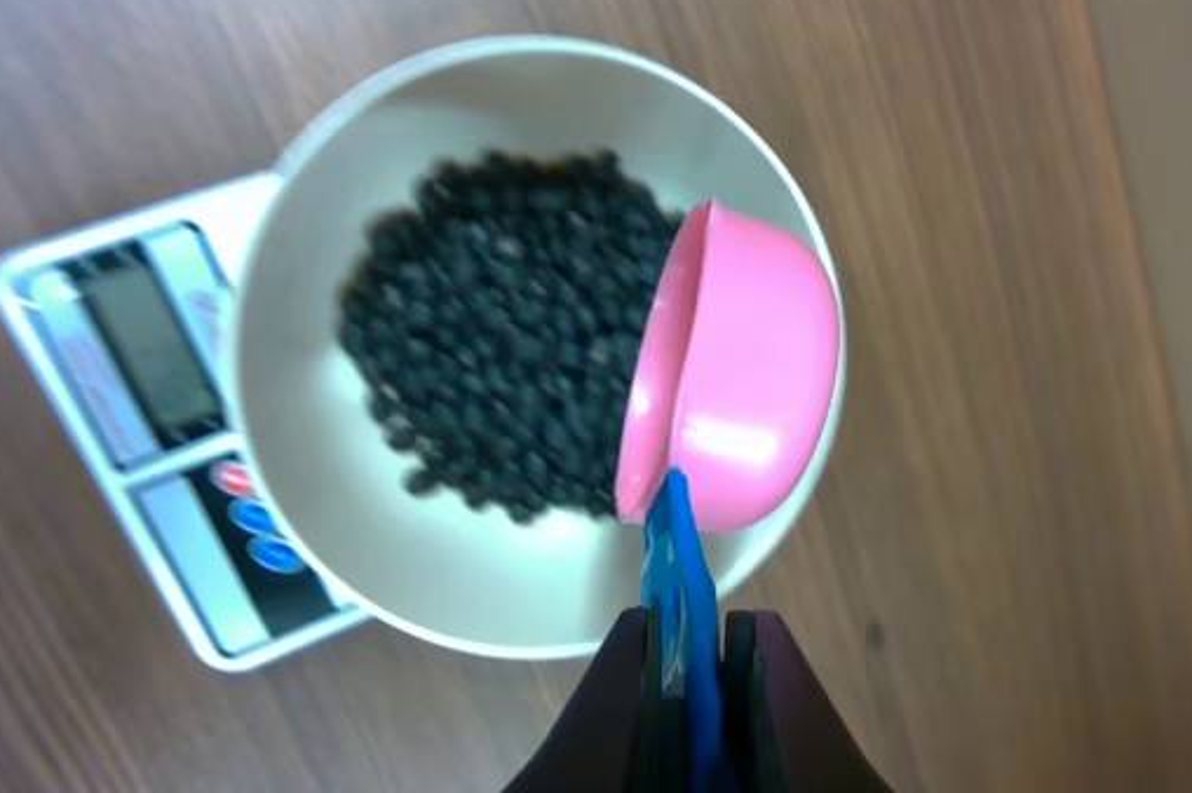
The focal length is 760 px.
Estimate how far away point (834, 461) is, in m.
0.36
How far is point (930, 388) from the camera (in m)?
0.38
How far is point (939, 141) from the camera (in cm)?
36.5
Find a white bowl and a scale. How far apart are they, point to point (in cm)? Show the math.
White bowl: at (510, 592), depth ≈ 23.4 cm
Scale: at (113, 292), depth ≈ 23.7 cm
Offset in the image plane ≈ 15.7 cm
Depth offset = 23.7 - 23.4 = 0.3 cm
Distance = √(offset in the image plane² + depth offset²) = √(15.7² + 0.3²) = 15.7 cm
